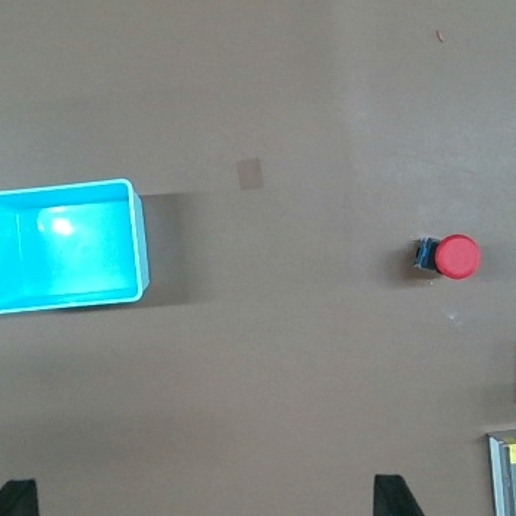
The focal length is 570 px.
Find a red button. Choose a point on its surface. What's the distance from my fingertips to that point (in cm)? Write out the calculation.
Where the fingertips would meet: at (209, 490), depth: about 16.4 cm
Red button: at (456, 251), depth: about 48.8 cm
Ahead = object depth - fingertip depth = 48.8 - 16.4 = 32.4 cm
Right of the fingertips: about 19.2 cm
Down from the fingertips: about -8.3 cm
Distance = sqrt(ahead^2 + right^2 + down^2) = sqrt(32.4^2 + 19.2^2 + (-8.3)^2) = 38.6 cm
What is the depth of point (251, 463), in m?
0.58
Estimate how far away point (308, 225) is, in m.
0.56
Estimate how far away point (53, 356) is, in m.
0.58
